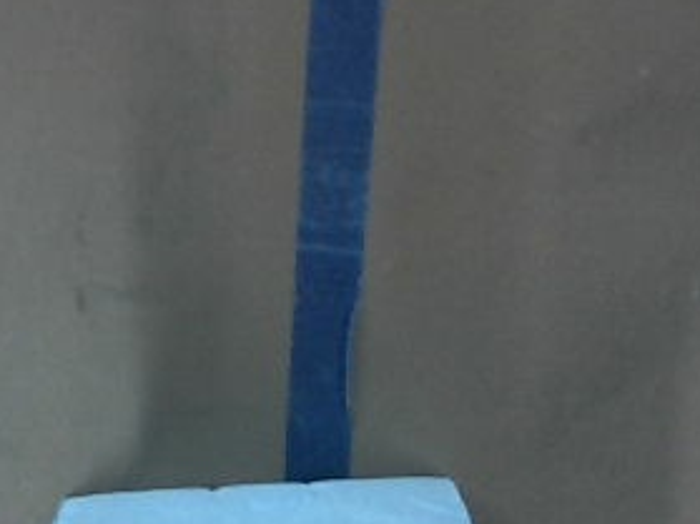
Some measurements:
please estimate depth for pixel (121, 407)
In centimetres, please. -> 17.4 centimetres
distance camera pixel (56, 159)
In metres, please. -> 0.164 metres
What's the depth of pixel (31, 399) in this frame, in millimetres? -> 172 millimetres
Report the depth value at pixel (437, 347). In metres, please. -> 0.176 metres
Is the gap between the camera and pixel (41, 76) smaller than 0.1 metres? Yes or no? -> no
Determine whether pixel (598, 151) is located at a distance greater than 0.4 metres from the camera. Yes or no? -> no
